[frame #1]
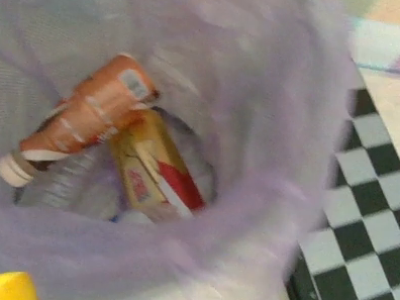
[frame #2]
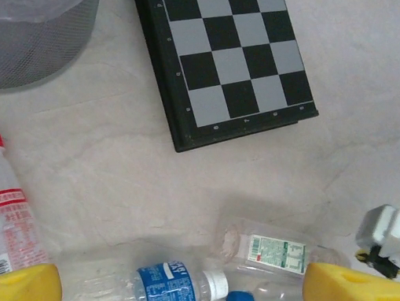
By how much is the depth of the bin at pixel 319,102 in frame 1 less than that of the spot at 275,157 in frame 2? 21.7 centimeters.
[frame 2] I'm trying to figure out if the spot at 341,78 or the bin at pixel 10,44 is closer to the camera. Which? The bin at pixel 10,44.
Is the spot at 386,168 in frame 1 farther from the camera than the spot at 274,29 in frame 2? Yes.
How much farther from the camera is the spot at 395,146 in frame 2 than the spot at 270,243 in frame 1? 32.5 centimeters.
